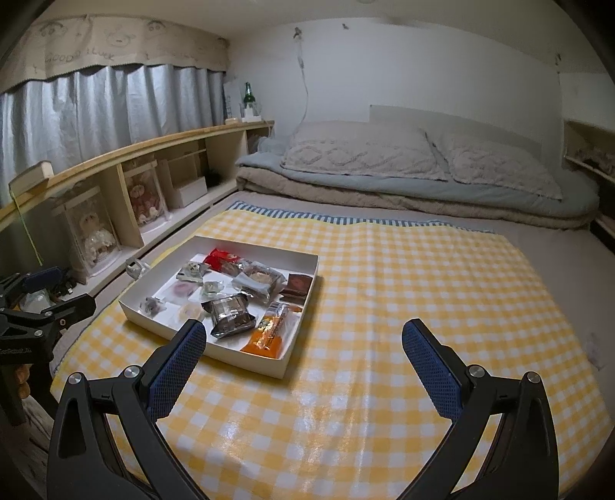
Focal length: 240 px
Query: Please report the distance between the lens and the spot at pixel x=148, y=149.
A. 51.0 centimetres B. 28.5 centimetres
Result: A.
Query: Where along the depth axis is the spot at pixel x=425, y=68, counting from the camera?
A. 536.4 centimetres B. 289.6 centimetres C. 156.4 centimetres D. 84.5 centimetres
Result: D.
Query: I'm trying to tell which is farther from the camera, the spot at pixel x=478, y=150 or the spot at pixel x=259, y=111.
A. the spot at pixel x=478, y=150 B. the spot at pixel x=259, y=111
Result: B.
